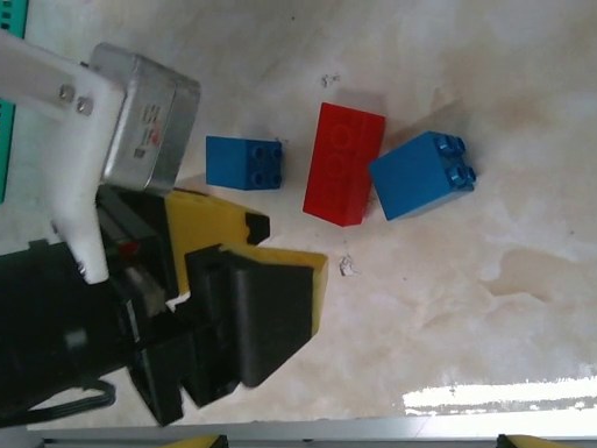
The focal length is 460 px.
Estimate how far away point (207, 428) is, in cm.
41.8
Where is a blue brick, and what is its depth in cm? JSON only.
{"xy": [421, 175], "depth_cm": 22.1}
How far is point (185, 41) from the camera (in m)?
0.337
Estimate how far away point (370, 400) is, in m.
0.304
